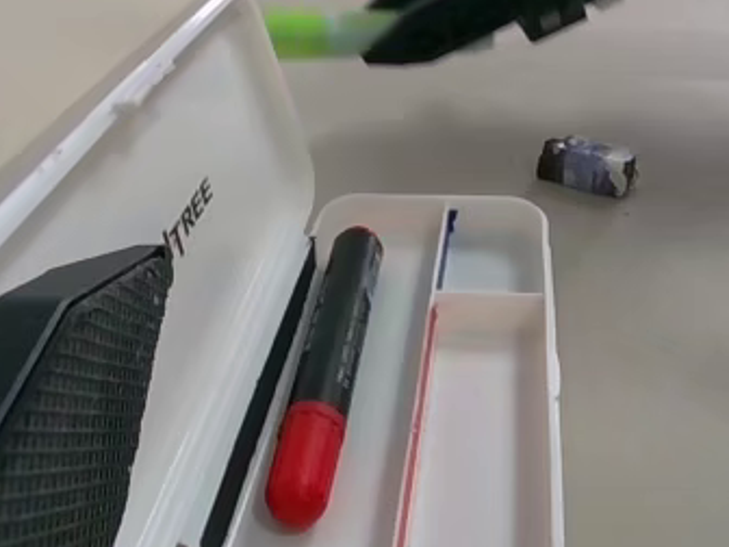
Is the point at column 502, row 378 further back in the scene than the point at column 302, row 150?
No
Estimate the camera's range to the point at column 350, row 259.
Approximately 307 millimeters
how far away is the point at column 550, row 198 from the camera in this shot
Approximately 351 millimeters
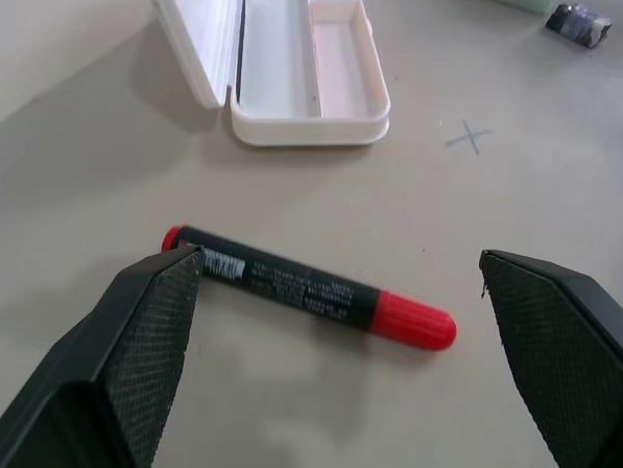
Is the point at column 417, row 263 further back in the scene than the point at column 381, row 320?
Yes
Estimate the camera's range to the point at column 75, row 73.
Approximately 245 millimeters
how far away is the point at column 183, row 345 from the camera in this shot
Approximately 87 millimeters
